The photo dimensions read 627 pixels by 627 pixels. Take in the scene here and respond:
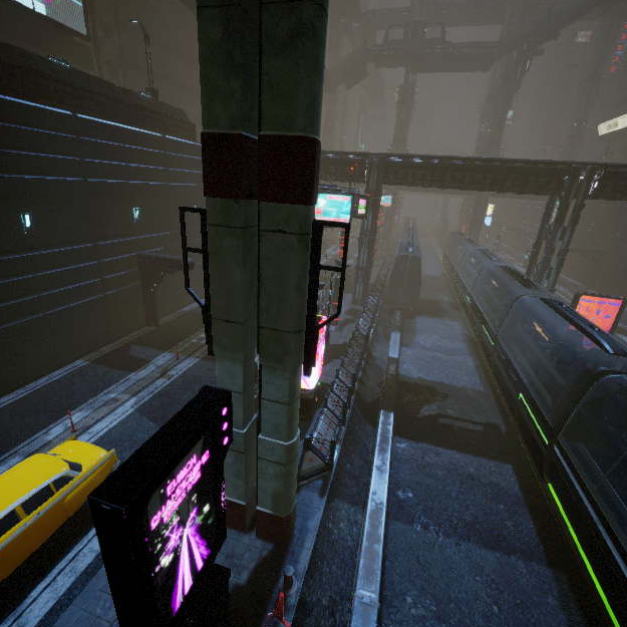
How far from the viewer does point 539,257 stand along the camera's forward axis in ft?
183

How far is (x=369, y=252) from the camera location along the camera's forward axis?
26635 mm

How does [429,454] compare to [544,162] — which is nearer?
[429,454]

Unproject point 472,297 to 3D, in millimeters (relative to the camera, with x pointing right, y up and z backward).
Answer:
(12903, 1333, -26092)

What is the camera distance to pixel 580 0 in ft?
137

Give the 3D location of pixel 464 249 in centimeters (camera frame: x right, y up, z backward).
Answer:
(1742, 742, -3681)

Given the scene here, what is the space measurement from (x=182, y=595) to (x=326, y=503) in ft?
20.1

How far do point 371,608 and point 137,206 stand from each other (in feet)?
71.4

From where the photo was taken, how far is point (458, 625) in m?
8.56

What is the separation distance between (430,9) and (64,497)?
8458cm

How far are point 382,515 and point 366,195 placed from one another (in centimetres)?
1649

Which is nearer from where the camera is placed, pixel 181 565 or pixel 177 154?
pixel 181 565

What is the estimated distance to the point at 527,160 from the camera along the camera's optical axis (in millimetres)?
20453

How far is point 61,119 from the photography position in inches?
568

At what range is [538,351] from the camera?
1376 cm

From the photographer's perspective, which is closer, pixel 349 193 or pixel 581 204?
pixel 349 193

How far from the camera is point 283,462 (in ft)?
26.1

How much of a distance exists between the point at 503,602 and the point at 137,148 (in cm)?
2540

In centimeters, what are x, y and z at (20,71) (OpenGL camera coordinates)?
(-1203, 995, -1312)

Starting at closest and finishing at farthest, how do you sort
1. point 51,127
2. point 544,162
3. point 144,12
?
point 51,127, point 544,162, point 144,12

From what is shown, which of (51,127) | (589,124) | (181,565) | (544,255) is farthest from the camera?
(589,124)

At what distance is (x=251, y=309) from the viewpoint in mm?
7209

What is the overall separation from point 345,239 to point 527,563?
1181 cm
